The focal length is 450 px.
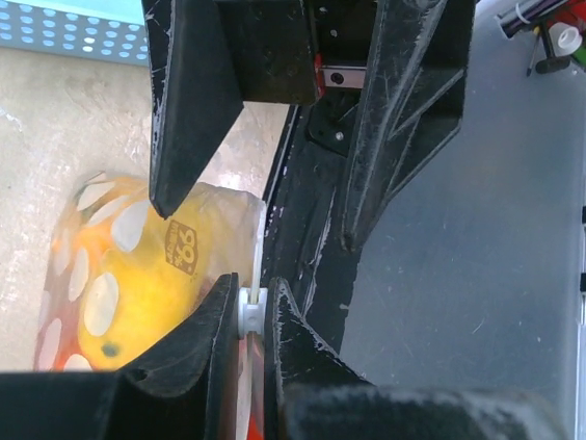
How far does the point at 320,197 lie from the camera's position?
0.48 m

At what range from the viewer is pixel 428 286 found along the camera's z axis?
529 mm

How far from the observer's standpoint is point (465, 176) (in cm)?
59.9

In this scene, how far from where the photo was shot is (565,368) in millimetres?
629

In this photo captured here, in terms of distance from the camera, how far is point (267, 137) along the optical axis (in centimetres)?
46.6

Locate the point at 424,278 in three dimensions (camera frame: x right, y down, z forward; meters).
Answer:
(0.153, 0.067, 0.529)

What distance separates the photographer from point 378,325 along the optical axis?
48.4 cm

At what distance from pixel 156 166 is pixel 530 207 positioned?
0.63 meters

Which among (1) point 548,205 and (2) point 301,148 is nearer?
(2) point 301,148

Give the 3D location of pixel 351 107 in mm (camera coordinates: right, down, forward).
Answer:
(66, -126, 504)

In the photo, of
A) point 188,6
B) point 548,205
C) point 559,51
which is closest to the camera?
point 188,6

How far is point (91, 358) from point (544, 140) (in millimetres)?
725

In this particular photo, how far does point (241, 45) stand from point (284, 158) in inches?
10.95

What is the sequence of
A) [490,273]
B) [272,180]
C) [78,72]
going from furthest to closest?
[490,273] > [272,180] > [78,72]

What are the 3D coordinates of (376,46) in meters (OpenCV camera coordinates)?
(0.025, -0.051, 0.132)

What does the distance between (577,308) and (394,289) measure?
1.145 ft

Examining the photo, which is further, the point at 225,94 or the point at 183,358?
the point at 225,94

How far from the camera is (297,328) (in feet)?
0.32

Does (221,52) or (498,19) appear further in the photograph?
(498,19)

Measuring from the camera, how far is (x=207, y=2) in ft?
0.55

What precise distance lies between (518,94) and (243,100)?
62.2cm

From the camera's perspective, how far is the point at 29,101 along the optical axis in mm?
358
